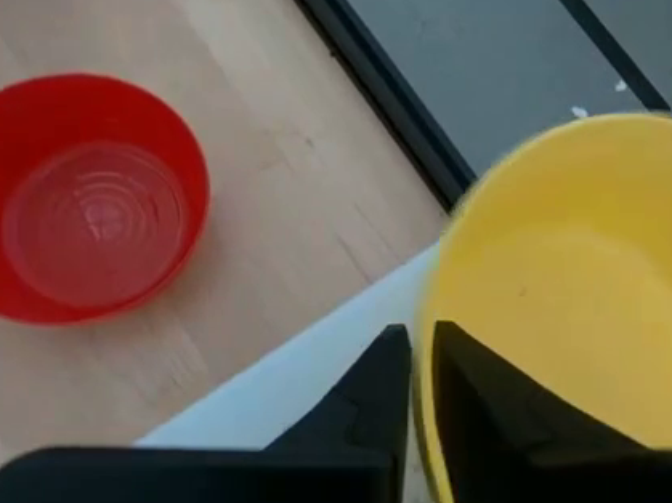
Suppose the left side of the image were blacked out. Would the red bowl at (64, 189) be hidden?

yes

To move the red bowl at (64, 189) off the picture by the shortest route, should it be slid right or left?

left

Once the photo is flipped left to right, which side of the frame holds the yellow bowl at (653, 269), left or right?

left

